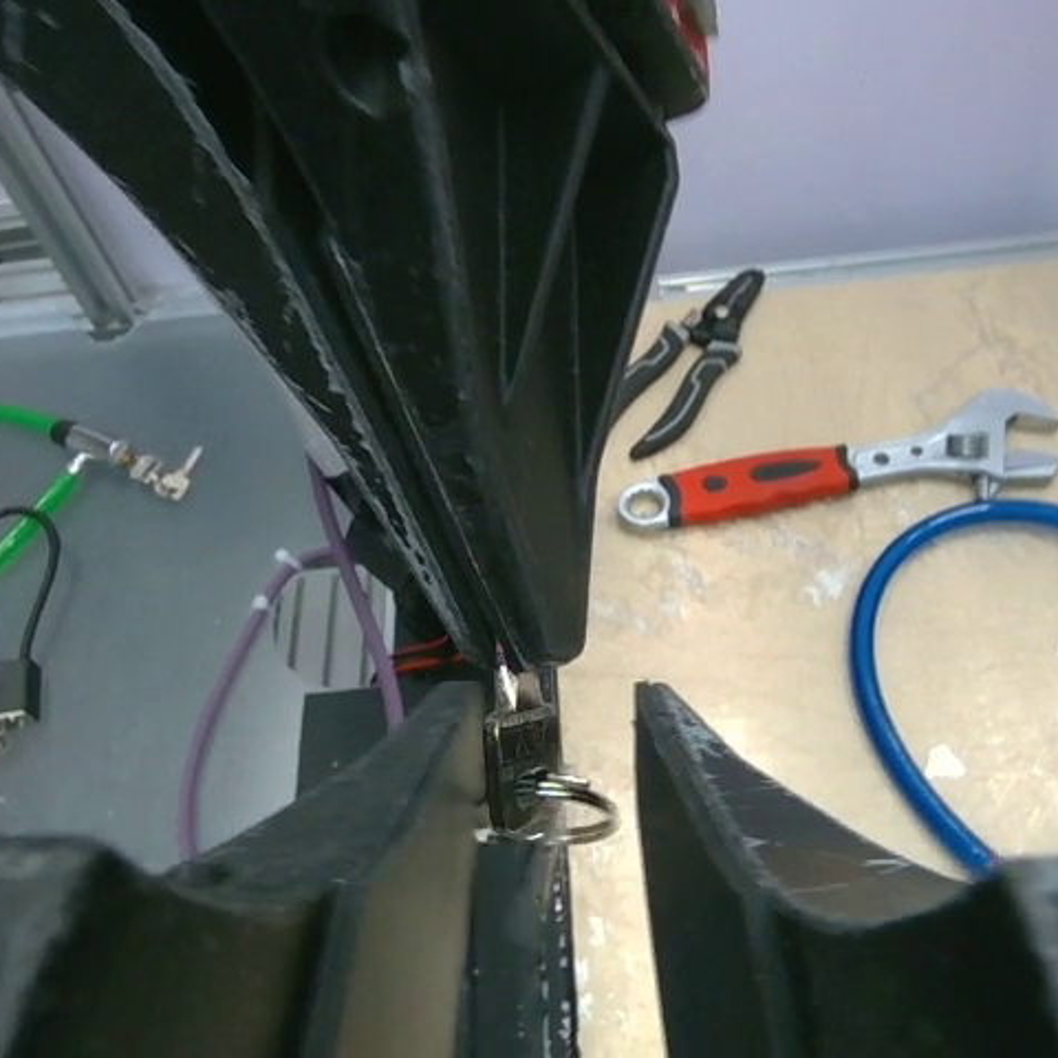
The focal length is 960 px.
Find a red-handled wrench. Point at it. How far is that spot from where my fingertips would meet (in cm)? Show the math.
Where the fingertips would meet: pixel (554, 712), depth ≈ 14.8 cm
Red-handled wrench: pixel (746, 486), depth ≈ 53.3 cm
Ahead = object depth - fingertip depth = 53.3 - 14.8 = 38.5 cm
Right of the fingertips ≈ 10.2 cm
Down from the fingertips ≈ -5.7 cm
Straight-line distance = sqrt(ahead^2 + right^2 + down^2) = sqrt(38.5^2 + 10.2^2 + (-5.7)^2) = 40.2 cm
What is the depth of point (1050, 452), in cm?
54.4
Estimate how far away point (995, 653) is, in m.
0.478
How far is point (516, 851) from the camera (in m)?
0.442
